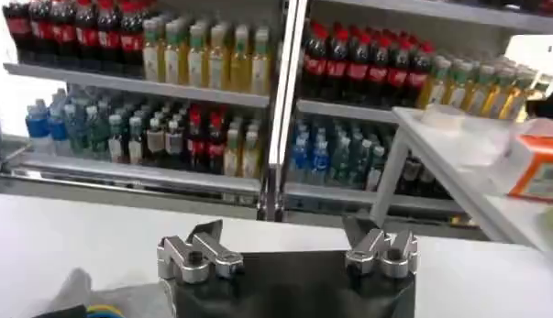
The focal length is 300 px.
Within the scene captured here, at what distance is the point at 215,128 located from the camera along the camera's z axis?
1.10m

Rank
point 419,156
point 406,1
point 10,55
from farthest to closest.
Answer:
point 10,55, point 406,1, point 419,156

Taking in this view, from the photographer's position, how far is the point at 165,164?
116.4 centimetres

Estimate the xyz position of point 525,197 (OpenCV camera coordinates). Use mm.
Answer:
(414, 64, 498)

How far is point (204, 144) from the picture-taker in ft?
3.68

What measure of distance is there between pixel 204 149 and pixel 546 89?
1229 mm

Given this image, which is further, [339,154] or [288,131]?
[339,154]

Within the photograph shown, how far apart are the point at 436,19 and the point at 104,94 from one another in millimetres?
1398

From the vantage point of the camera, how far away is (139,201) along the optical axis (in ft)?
3.86

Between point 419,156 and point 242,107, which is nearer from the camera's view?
point 419,156

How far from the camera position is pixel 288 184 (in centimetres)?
116.5

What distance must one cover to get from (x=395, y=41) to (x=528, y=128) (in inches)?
24.48

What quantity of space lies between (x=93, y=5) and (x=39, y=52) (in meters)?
0.25

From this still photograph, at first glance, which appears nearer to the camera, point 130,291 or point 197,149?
point 130,291

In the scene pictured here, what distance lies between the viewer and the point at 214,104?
1.23m

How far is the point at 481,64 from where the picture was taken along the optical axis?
105.6cm

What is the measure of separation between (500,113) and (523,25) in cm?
28.6

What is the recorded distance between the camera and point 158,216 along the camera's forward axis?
1.123ft

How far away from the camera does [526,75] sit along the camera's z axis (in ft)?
3.40

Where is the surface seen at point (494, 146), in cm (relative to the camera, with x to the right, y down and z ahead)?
(51.7, -3.0, 71.0)

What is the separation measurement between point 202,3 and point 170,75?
1.370ft

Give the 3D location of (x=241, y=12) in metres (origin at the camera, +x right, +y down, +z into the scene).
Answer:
(-0.145, -0.609, 1.262)

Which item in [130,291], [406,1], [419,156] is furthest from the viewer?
[406,1]
